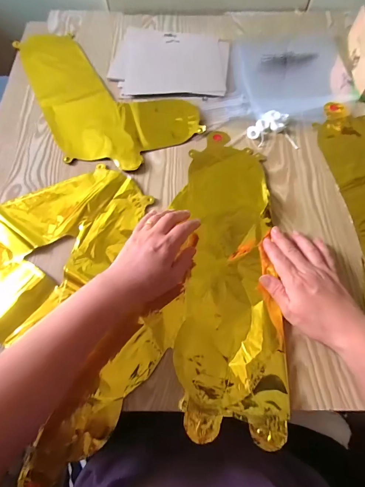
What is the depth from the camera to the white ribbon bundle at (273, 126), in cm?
48.3
